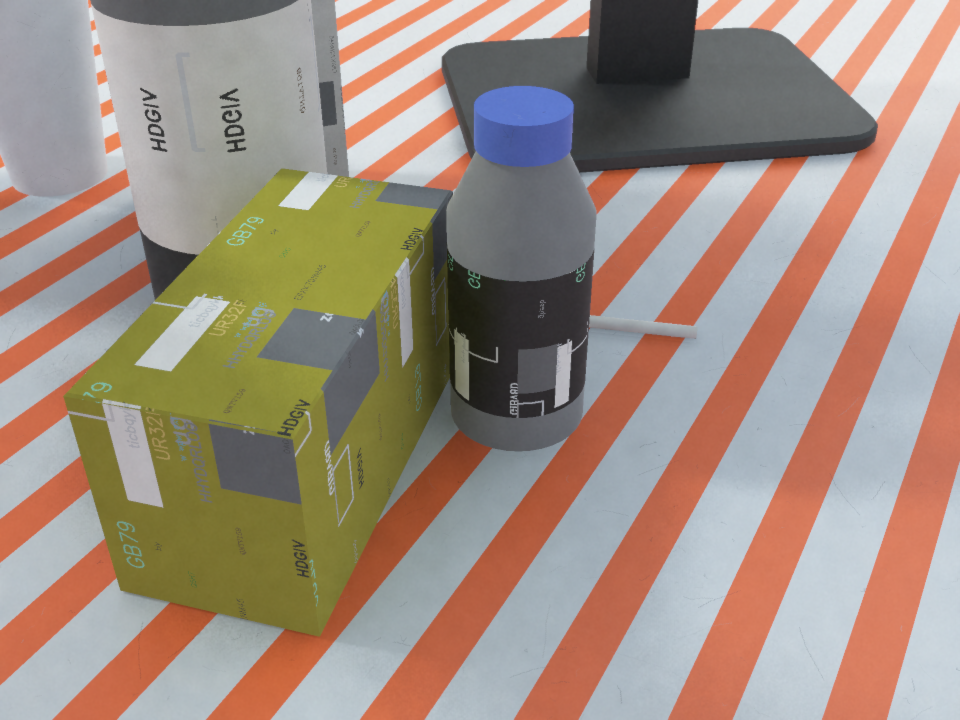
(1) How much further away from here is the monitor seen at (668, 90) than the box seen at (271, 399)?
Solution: Approx. 33.1 centimetres.
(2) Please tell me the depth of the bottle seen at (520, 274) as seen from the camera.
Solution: Approx. 33.2 centimetres.
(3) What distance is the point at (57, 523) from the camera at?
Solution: Approx. 34.6 centimetres.
